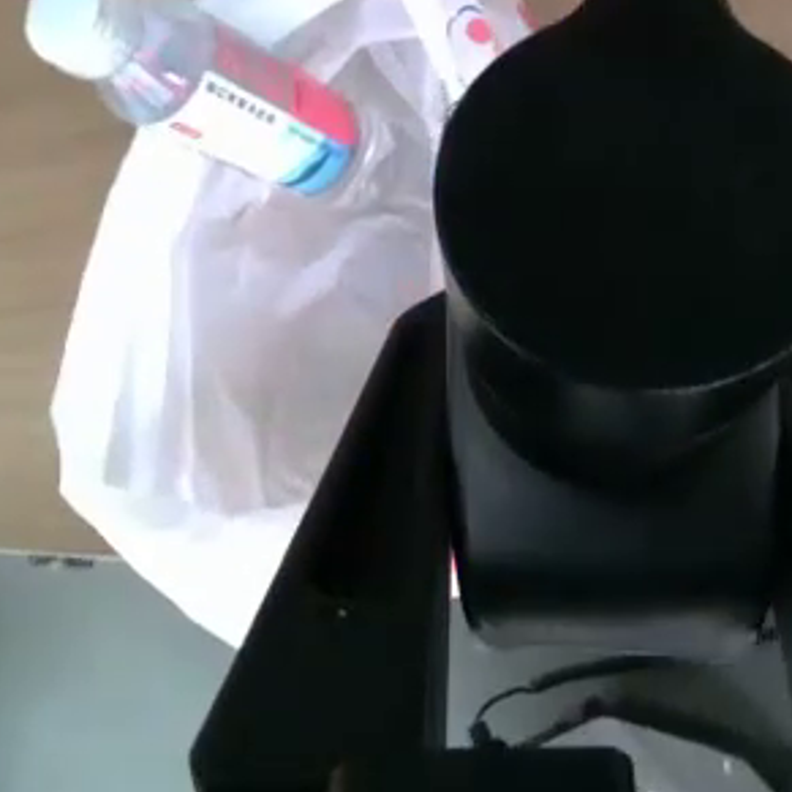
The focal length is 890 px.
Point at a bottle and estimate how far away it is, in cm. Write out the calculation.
Location: (180, 74)
Endpoints: (169, 127), (220, 24)
Span in the image = √((220 − 169)² + (127 − 24)²) = 115 px
True span ≈ 5.1 cm
Depth = focal length × true span ÷ span in the image = 890 × 5.1 ÷ 115 = 39.5 cm
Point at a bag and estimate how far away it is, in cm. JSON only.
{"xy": [254, 281], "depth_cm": 52.2}
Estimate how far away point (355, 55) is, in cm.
49.8
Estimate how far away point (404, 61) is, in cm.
48.1
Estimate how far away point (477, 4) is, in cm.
43.9
